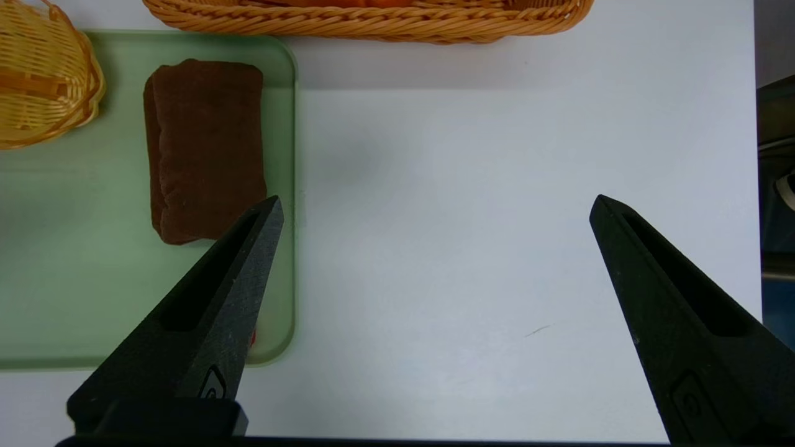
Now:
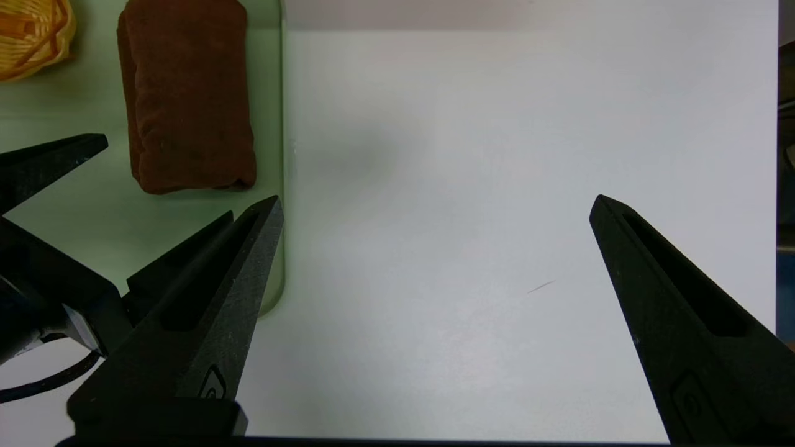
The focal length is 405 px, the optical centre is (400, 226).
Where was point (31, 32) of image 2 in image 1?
[63, 94]
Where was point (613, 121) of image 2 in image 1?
[607, 171]
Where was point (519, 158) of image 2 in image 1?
[518, 207]
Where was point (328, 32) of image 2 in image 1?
[338, 90]
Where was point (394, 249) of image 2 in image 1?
[399, 295]
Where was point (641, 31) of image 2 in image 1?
[631, 87]
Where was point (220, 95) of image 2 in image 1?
[238, 156]
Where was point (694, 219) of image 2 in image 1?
hidden
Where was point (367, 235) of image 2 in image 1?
[374, 281]
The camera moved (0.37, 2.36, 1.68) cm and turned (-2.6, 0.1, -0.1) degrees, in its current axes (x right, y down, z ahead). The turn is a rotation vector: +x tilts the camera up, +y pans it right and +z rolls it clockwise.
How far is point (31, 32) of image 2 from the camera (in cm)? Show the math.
Match in image 1: (63, 94)
Lens distortion: small
Without the rotation = (63, 94) rotated by (2.6, -0.1, 0.1) degrees = (57, 73)
Disparity in y = 73 - 32 = 41 px
Pixels from centre = 73 - 226 = -153 px
Depth = (focal length · move down - pixels from centre · move ahead) / disparity = (405 · 2.36 - (-153) · 1.68) / 41 = (955.8 - (-257.04)) / 41 = 1212.84 / 41 = 29.6 cm
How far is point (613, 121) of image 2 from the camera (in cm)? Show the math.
Match in image 1: (607, 171)
Lens distortion: small
Without the rotation = (607, 171) rotated by (2.6, -0.1, 0.1) degrees = (608, 153)
Disparity in y = 153 - 121 = 32 px
Pixels from centre = 153 - 226 = -73 px
Depth = (focal length · move down - pixels from centre · move ahead) / disparity = (405 · 2.36 - (-73) · 1.68) / 32 = (955.8 - (-122.64)) / 32 = 1078.44 / 32 = 33.7 cm
